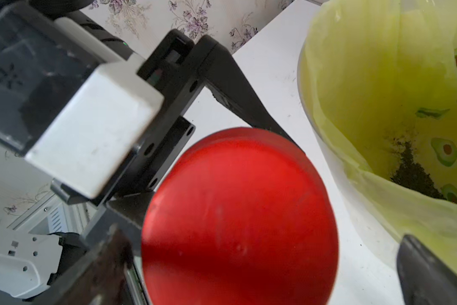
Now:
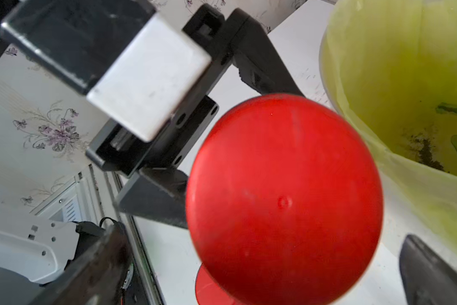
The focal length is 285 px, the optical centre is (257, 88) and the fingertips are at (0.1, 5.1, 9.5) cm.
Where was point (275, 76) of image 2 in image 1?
[244, 103]
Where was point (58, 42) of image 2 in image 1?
out of view
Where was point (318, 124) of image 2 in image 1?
[277, 171]
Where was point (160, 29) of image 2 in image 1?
[102, 84]
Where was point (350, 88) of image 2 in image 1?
[329, 99]
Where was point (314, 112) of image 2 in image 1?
[272, 155]
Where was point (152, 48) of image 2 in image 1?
[94, 103]
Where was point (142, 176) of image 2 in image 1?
[109, 209]
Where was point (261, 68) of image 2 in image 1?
[230, 96]
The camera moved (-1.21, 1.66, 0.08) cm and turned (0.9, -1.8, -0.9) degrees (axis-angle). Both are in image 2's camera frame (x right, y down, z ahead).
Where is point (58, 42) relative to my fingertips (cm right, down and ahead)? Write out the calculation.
Match in image 1: out of view, so can't triangulate
Depth ≈ 7.5 cm
Right of the camera = (x − centre x) × depth ÷ focal length = (58 − 257) × 7.5 ÷ 285 = -5.2 cm
Down from the camera = (y − centre y) × depth ÷ focal length = (42 − 88) × 7.5 ÷ 285 = -1.2 cm
Offset = (right, down, depth) − fingertips = (-5.2, -1.2, 7.5) − (0.1, 5.1, 9.5) = (-5.3, -6.3, -2.0) cm
Would closing now pinch that exact spot? no
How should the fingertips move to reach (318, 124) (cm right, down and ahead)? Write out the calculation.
Match in image 1: (277, 171)
Lens distortion: small
With the camera's turn undone = (277, 171) rotated by (-0.9, 1.8, 0.9) degrees = (285, 176)
Disparity in y = 176 − 124 = 52 px
Pixels from centre = 176 − 88 = 88 px
Depth = (focal length × move down − pixels from centre × move ahead) ÷ disparity = (285 × 1.66 − 88 × 0.08) ÷ 52 = (473.1 − 7.04) ÷ 52 = 466.06 ÷ 52 = 9.0 cm
Right of the camera = (x − centre x) × depth ÷ focal length = (318 − 257) × 9.0 ÷ 285 = 1.9 cm
Down from the camera = (y − centre y) × depth ÷ focal length = (124 − 88) × 9.0 ÷ 285 = 1.1 cm
Offset = (right, down, depth) − fingertips = (1.9, 1.1, 9.0) − (0.1, 5.1, 9.5) = (1.8, -4.0, -0.5) cm
Would closing now pinch that exact spot? no
